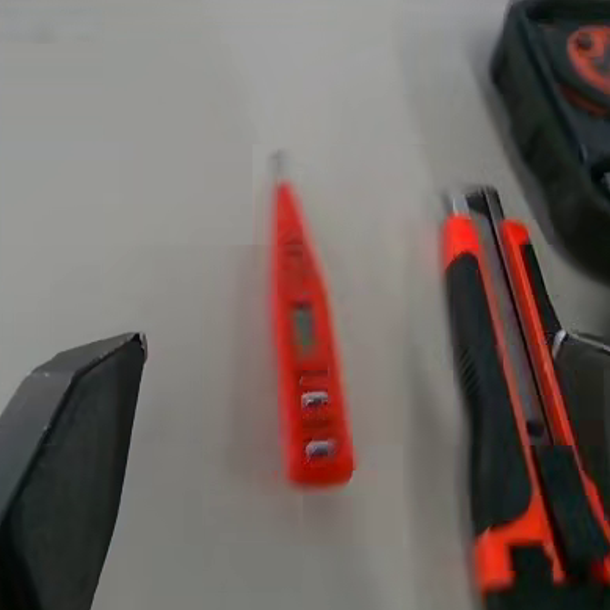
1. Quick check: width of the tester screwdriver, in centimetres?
~1.5 centimetres.
